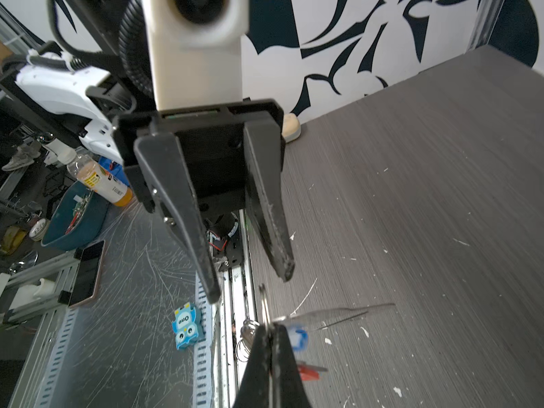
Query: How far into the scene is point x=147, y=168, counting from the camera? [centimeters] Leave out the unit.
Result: 11.3
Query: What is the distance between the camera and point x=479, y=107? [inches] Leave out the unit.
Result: 20.0
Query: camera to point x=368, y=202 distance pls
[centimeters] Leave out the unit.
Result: 47.2
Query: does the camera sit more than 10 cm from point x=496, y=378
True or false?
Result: True
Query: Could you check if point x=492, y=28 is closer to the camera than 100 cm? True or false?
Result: True
